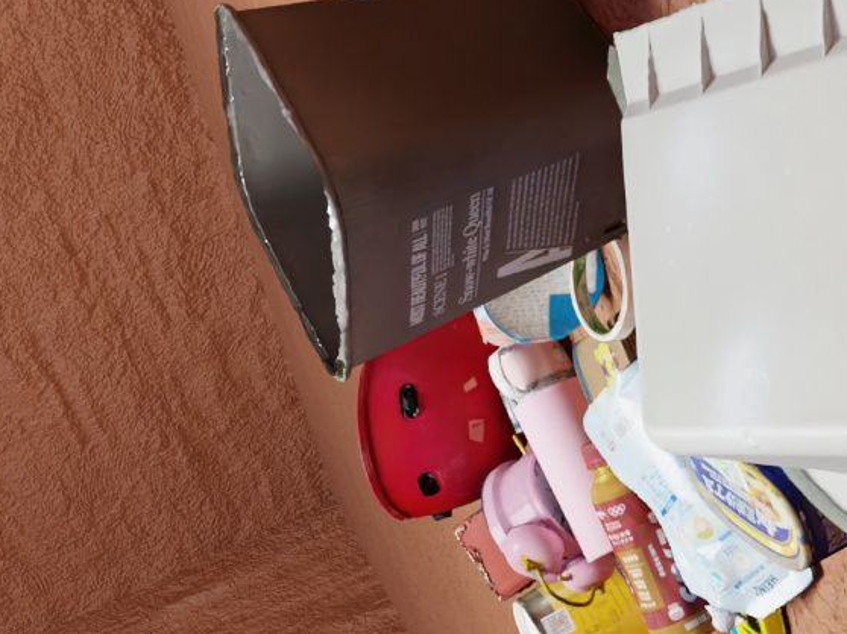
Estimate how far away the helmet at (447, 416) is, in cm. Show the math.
Edges: (410, 340), (454, 510)
Real span across the view ≈ 16.6 cm
Span in pixels = √((454 - 410)² + (510 - 340)²) = 176 px
Focal length ≈ 1390 px
Distance = focal length × real span / span in pixels = 1390 × 16.6 / 176 = 131.1 cm
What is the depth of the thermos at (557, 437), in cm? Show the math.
Edges: (509, 346), (610, 549)
Real span across the view ≈ 19.2 cm
Span in pixels = √((610 - 509)² + (549 - 346)²) = 227 px
Distance = focal length × real span / span in pixels = 1390 × 19.2 / 227 = 117.6 cm
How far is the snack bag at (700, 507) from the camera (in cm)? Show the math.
Edges: (622, 370), (782, 608)
Real span across the view ≈ 19.6 cm
Span in pixels = √((782 - 622)² + (608 - 370)²) = 287 px
Distance = focal length × real span / span in pixels = 1390 × 19.6 / 287 = 94.9 cm
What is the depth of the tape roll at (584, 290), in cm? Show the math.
Edges: (607, 242), (621, 340)
Real span across the view ≈ 7.1 cm
Span in pixels = √((621 - 607)² + (340 - 242)²) = 99 px
Distance = focal length × real span / span in pixels = 1390 × 7.1 / 99 = 99.7 cm
